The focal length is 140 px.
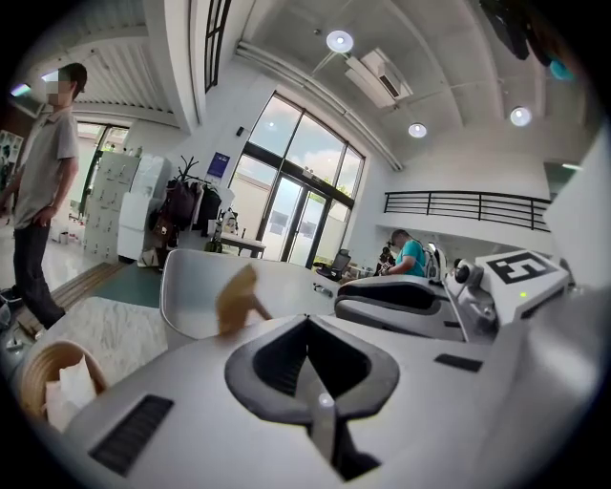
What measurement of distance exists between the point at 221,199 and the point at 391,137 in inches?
238.56

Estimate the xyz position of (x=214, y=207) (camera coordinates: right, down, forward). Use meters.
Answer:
(-1.584, -0.633, 2.288)

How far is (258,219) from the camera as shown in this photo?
10.466 ft

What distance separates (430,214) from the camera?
3527mm

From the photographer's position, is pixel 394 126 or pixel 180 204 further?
pixel 394 126

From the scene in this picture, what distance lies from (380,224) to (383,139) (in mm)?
3102

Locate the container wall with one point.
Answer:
(186, 286)

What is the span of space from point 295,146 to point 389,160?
3.558 m

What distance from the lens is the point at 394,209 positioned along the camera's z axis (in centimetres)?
458.6

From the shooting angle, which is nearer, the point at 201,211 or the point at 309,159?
the point at 201,211

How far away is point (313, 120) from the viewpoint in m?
3.394

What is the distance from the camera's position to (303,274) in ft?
1.456

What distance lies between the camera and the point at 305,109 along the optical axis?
315.1 centimetres

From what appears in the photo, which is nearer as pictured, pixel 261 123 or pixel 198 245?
pixel 198 245

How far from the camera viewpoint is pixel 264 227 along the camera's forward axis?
3.267 m

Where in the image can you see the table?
[119,329]

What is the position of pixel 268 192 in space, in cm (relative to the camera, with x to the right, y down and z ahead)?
(-81.4, -118.7, 320.6)

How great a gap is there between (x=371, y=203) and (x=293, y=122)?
348.9cm

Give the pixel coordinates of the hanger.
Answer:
[239, 298]

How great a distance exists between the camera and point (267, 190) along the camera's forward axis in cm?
318.7
